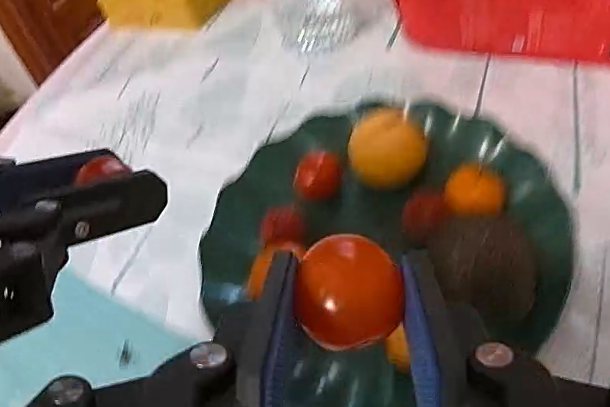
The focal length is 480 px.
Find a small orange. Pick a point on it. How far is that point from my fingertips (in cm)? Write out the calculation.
Where the fingertips would meet: at (352, 270), depth ≈ 12.9 cm
Small orange: at (473, 189), depth ≈ 29.3 cm
Forward = object depth - fingertip depth = 29.3 - 12.9 = 16.4 cm
Right of the fingertips ≈ 7.8 cm
Down from the fingertips ≈ -0.5 cm
Distance = sqrt(forward^2 + right^2 + down^2) = sqrt(16.4^2 + 7.8^2 + (-0.5)^2) = 18.2 cm
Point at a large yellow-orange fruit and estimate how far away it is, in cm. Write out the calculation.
Position in the image: (387, 146)
Edges: (357, 178), (415, 121)
Span in the image = sqrt((415 - 357)^2 + (178 - 121)^2) = 81 px
Actual span ≈ 5.5 cm
Distance from the camera = focal length * actual span / span in the image = 480 * 5.5 / 81 = 32.6 cm
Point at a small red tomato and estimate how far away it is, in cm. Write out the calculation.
Position in the image: (317, 175)
Edges: (316, 200), (319, 150)
Span in the image = sqrt((319 - 316)^2 + (200 - 150)^2) = 50 px
Actual span ≈ 3.5 cm
Distance from the camera = focal length * actual span / span in the image = 480 * 3.5 / 50 = 33.6 cm
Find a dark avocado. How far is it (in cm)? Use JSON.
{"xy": [483, 262], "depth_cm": 23.7}
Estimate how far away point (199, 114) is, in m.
0.44
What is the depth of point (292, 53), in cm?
48.5
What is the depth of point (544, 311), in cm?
24.3
